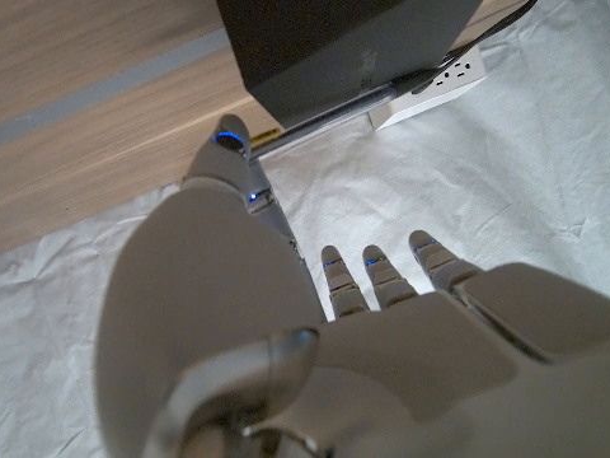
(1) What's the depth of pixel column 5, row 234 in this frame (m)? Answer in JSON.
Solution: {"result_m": 0.345}
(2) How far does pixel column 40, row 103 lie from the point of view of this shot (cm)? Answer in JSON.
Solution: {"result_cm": 16.4}
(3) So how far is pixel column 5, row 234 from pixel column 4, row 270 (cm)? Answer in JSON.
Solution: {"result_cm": 11.9}
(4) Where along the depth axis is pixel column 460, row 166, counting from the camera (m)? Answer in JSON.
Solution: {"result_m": 0.468}
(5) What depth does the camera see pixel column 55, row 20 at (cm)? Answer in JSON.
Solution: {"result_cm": 12.3}
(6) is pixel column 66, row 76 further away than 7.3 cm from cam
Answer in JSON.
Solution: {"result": true}
